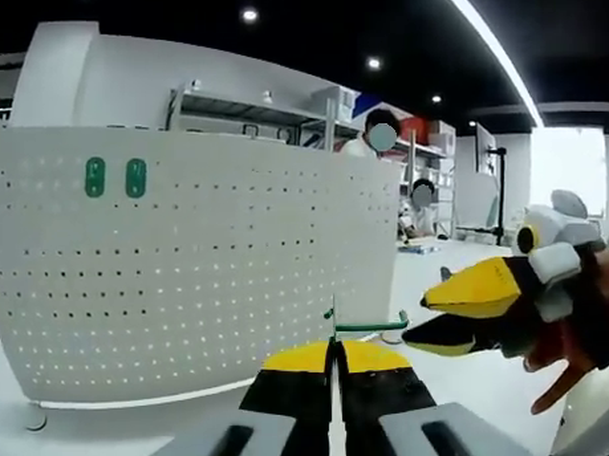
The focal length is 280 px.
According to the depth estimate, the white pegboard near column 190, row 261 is 13.1 inches from the camera.
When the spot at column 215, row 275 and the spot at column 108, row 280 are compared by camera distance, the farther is the spot at column 215, row 275.
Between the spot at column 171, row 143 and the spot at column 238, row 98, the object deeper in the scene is the spot at column 238, row 98.
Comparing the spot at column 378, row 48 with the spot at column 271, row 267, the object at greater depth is the spot at column 378, row 48.
